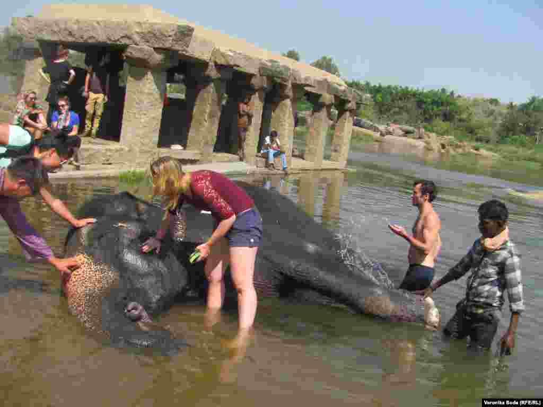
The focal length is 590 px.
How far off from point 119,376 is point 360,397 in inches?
59.0

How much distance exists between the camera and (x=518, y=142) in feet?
197

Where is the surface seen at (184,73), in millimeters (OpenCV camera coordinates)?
(-2128, -3182, 14594)

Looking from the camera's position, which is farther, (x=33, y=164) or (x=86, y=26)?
(x=86, y=26)

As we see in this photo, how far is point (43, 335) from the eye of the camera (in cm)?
400

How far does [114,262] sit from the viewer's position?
455 cm

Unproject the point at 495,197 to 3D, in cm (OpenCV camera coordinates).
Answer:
(656, -16, 1745)

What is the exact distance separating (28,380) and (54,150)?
5.39 feet

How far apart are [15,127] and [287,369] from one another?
100 inches

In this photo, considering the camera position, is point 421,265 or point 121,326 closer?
point 121,326

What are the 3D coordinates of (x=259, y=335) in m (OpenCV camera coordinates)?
(-0.09, 1.02, 4.61)

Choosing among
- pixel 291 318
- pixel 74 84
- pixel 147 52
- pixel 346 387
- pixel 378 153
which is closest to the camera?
pixel 346 387

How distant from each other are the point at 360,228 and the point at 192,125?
18.0ft

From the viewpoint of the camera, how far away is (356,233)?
901cm

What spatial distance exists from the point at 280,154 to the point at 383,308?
11.2 metres

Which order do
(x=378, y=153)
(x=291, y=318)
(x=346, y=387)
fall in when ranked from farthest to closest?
(x=378, y=153) → (x=291, y=318) → (x=346, y=387)

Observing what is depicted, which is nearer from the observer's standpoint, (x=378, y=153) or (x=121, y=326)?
(x=121, y=326)

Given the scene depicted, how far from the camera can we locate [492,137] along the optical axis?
62031mm

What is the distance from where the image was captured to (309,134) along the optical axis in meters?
19.0

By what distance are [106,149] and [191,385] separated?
7.79 meters

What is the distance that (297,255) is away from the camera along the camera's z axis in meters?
5.69

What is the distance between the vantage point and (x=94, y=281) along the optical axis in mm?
4340

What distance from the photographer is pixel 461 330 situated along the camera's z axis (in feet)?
16.0
